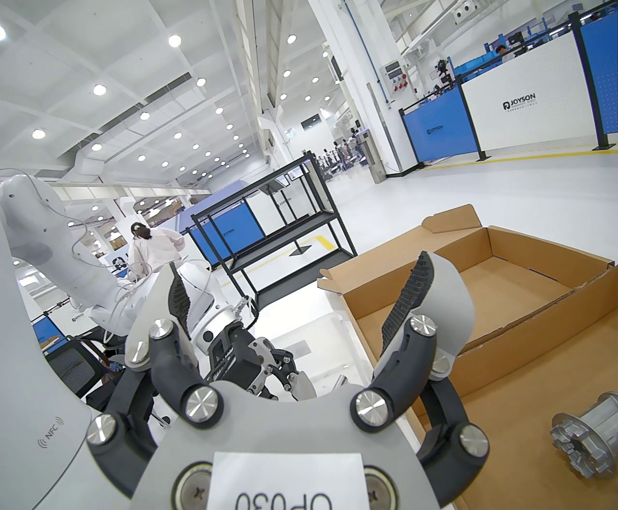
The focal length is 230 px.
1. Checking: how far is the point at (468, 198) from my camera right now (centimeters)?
234.9 cm
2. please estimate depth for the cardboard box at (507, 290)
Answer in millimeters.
365 mm
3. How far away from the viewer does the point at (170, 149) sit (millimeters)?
5735 mm
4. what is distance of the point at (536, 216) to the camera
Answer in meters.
1.549 m
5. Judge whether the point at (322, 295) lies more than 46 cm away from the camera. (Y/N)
Y
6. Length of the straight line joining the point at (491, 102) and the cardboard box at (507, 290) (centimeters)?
363.9 cm
